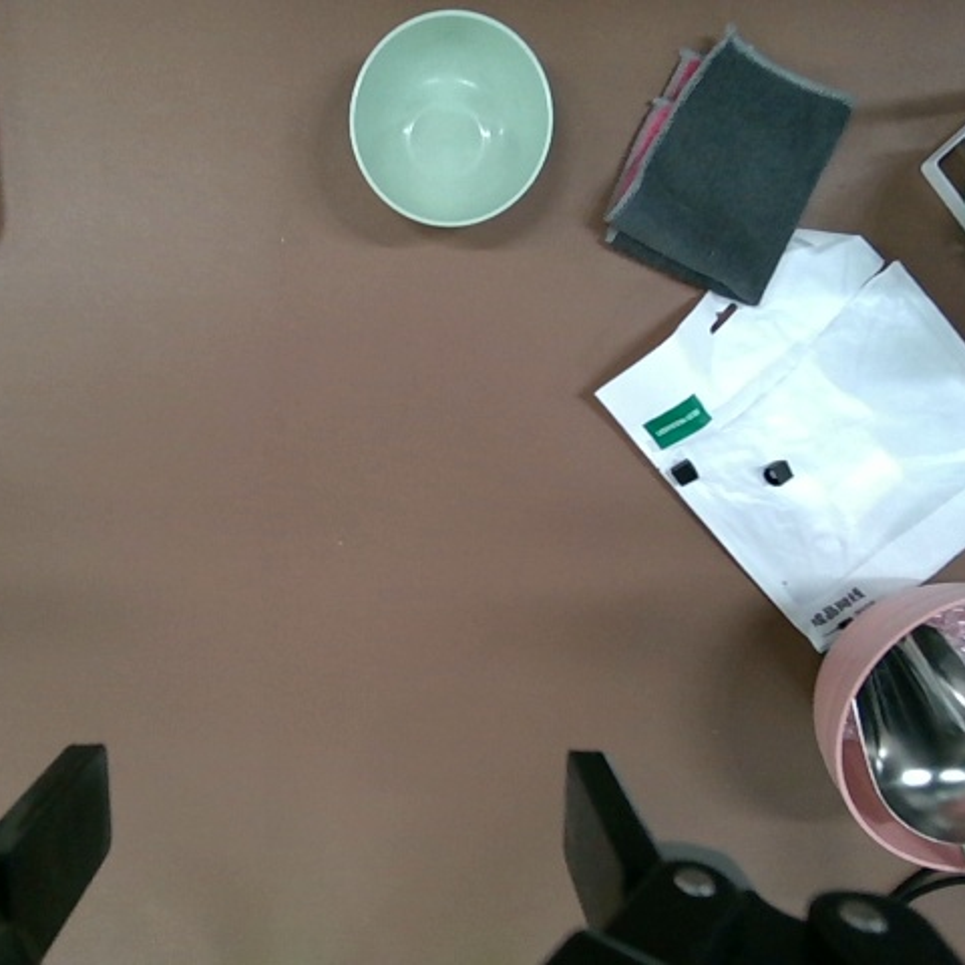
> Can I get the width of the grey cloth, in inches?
4.1 inches
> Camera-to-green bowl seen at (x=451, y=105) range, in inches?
19.3 inches
